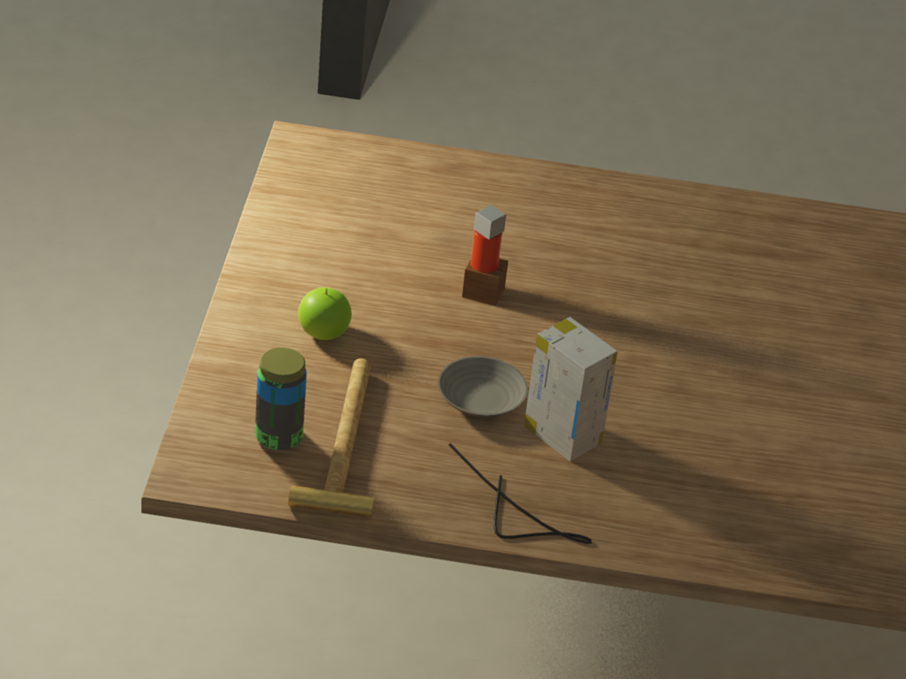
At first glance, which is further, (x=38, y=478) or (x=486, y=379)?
(x=38, y=478)

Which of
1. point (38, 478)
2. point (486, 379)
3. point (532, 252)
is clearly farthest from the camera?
point (38, 478)

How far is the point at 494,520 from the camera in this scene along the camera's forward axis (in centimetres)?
297.6

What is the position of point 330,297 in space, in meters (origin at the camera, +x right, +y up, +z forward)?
(-0.174, 0.060, 3.205)

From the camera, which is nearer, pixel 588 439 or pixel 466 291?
pixel 588 439

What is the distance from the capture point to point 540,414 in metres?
3.09

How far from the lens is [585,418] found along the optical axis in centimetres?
305.0

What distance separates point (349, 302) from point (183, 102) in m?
1.94

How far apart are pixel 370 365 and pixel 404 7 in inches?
95.33

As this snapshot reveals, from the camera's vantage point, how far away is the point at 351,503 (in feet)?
9.68

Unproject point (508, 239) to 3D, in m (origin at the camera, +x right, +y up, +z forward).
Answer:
(0.085, 0.154, 3.467)

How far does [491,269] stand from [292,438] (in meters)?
0.45

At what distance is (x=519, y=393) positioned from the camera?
3.16 m

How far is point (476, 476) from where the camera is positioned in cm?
304.5

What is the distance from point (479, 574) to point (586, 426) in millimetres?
976

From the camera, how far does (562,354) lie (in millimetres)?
3003

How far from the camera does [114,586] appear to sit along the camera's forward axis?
388.5cm
